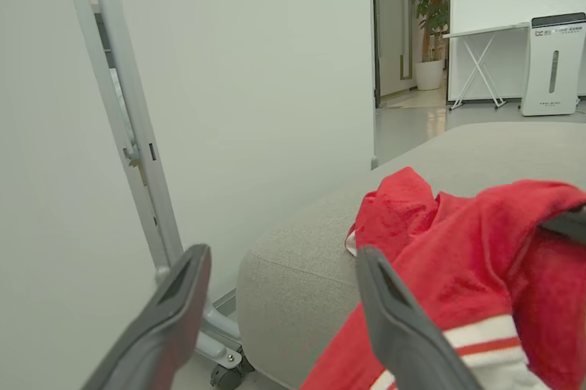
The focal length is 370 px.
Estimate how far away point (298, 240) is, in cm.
57.4
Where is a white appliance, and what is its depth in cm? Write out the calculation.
Position in the image: (557, 31)
Edge pixels: (527, 61), (579, 67)
Size in the image = √((579 − 527)² + (67 − 61)²) = 52 px
True size ≈ 36.5 cm
Depth = focal length × true size ÷ size in the image = 370 × 36.5 ÷ 52 = 259.7 cm
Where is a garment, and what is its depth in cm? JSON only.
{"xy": [500, 278], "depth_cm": 12.5}
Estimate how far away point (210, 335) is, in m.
0.837
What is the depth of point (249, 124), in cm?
92.4
